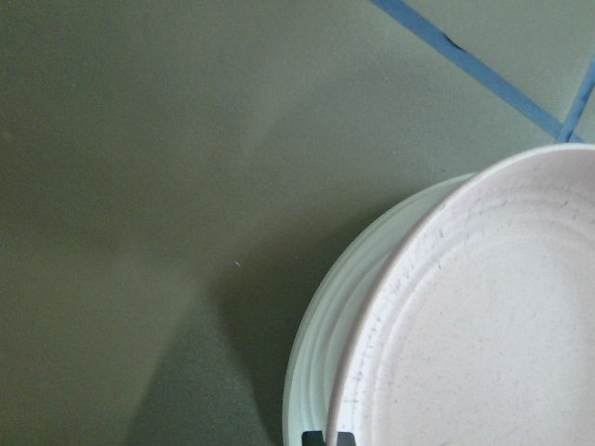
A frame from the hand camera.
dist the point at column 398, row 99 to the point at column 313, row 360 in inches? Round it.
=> 5 inches
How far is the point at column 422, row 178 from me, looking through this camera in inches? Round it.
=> 9 inches
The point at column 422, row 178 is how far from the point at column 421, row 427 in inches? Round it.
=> 5 inches
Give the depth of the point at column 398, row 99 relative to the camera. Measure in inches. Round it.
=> 9 inches
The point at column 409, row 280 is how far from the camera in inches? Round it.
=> 7 inches
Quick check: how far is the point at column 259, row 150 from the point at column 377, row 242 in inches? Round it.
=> 3 inches
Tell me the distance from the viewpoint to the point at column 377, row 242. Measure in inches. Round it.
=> 8 inches
